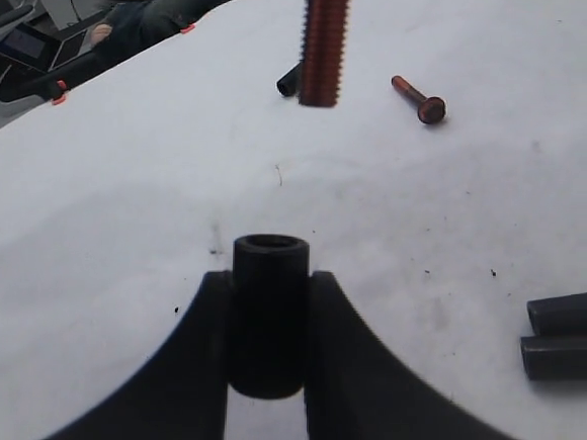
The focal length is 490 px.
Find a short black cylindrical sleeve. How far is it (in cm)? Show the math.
Pixel: (269, 314)
Endpoints: (262, 399), (273, 233)
Apparent size = √((273 − 262)² + (399 − 233)²) = 166 px
Physical size ≈ 3.6 cm
Distance = focal length × physical size ÷ apparent size = 490 × 3.6 ÷ 166 = 10.6 cm
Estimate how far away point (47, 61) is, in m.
1.726
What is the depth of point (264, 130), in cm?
43.1
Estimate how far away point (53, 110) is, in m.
0.625
